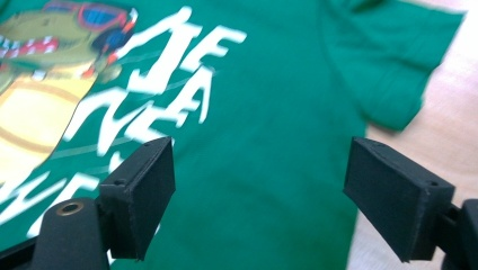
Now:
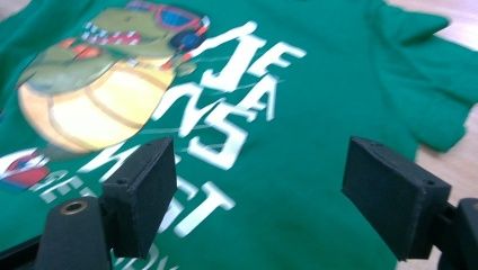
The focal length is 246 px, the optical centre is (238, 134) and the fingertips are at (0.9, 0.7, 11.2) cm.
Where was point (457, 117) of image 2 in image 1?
[413, 88]
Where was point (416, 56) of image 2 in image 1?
[368, 23]
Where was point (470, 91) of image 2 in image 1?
[428, 56]
